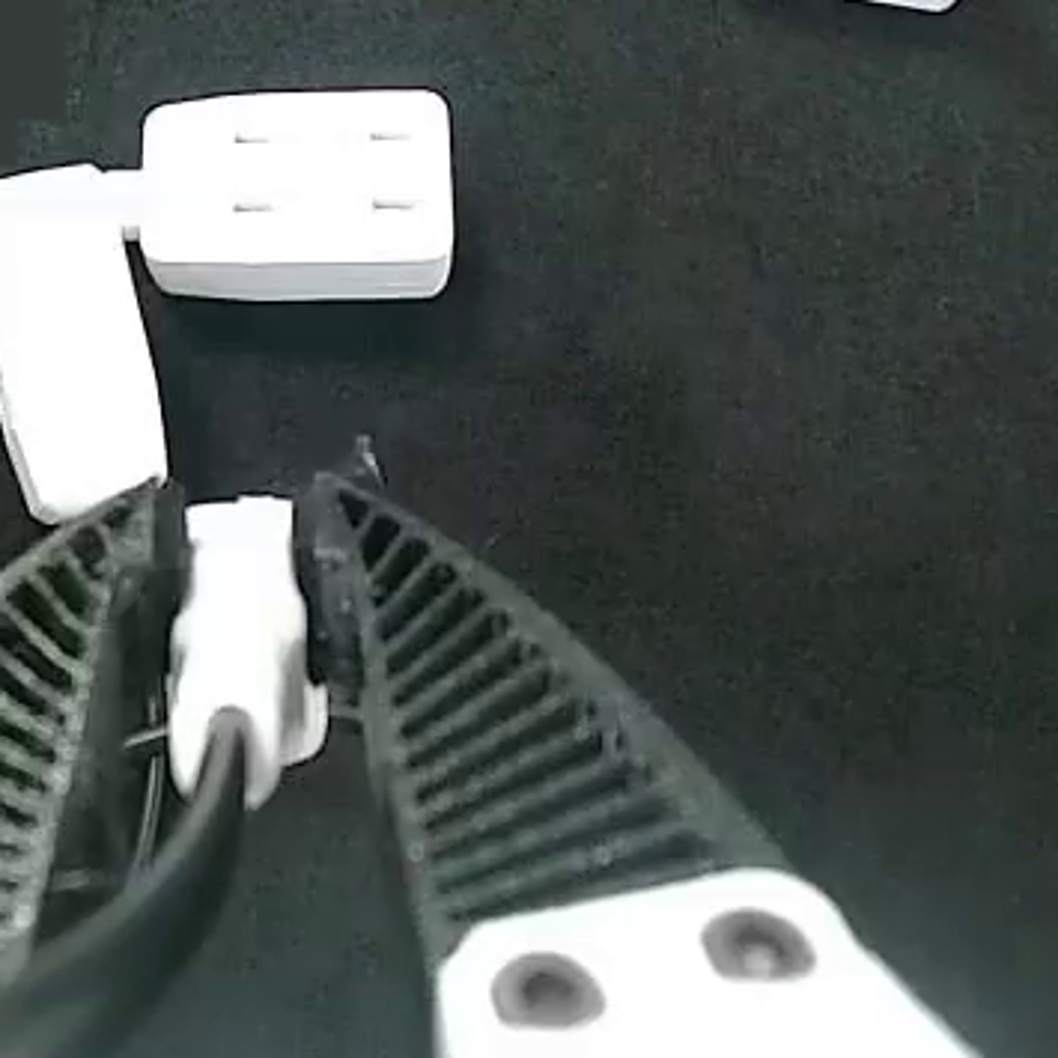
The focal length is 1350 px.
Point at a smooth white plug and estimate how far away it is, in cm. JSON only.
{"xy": [239, 645], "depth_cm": 11.9}
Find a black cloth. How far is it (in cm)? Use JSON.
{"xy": [889, 388], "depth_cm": 22.9}
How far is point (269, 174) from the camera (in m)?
0.209
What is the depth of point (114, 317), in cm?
19.3
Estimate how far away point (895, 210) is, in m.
0.241
